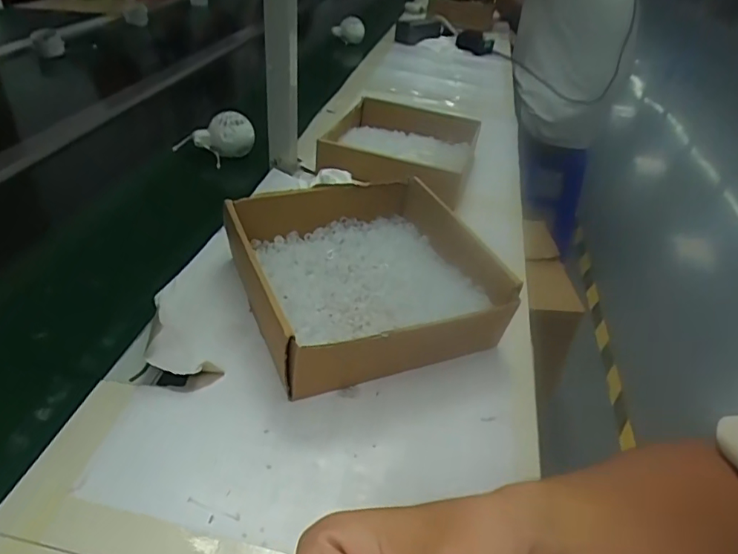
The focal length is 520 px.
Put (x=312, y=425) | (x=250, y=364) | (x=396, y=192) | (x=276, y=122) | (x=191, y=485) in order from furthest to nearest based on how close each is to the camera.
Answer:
(x=276, y=122), (x=396, y=192), (x=250, y=364), (x=312, y=425), (x=191, y=485)

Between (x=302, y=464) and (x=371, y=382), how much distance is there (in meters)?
0.092

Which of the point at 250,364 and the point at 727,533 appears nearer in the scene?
the point at 727,533

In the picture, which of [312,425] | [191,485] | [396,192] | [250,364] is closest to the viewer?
[191,485]

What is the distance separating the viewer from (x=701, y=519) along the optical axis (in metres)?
0.288

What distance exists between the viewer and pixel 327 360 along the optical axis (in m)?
0.389

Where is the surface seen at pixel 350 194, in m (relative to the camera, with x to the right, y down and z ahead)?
(-0.020, -0.087, 0.551)

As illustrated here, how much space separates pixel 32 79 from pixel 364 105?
726 mm

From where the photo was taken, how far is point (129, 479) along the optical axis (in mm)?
339

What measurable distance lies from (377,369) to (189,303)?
0.178 meters

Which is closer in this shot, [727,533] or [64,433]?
[727,533]

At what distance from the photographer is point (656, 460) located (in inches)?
12.67

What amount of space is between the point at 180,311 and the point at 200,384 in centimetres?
7.7

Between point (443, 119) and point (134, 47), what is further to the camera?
point (134, 47)

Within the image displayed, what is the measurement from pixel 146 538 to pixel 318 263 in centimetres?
28.2

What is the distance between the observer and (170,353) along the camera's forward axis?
406 mm

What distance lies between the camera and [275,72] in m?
0.606

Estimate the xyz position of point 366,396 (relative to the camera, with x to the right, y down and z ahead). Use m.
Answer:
(-0.002, 0.096, 0.420)

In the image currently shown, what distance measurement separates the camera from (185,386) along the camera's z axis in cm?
40.3

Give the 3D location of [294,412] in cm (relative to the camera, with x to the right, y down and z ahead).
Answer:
(-5.7, 10.3, 39.8)

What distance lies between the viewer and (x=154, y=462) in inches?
13.89

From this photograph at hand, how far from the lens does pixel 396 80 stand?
1.136 meters

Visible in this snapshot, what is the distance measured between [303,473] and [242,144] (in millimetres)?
510
